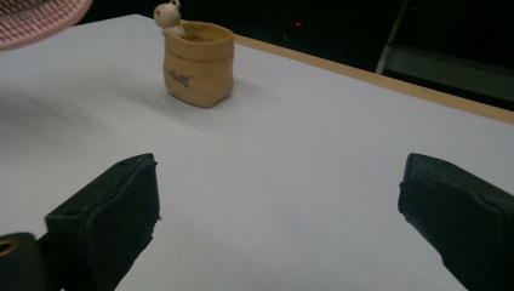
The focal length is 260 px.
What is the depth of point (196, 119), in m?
0.293
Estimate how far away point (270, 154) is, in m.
0.254
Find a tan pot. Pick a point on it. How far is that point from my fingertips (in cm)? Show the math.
Where the fingertips would meet: at (277, 165), depth ~ 11.2 cm
Tan pot: at (200, 63), depth ~ 27.5 cm
Ahead = object depth - fingertip depth = 27.5 - 11.2 = 16.3 cm
Right of the fingertips ~ -6.7 cm
Down from the fingertips ~ -9.5 cm
Total distance = sqrt(ahead**2 + right**2 + down**2) = sqrt(16.3**2 + (-6.7)**2 + (-9.5)**2) = 20.0 cm
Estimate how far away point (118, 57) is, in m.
0.409
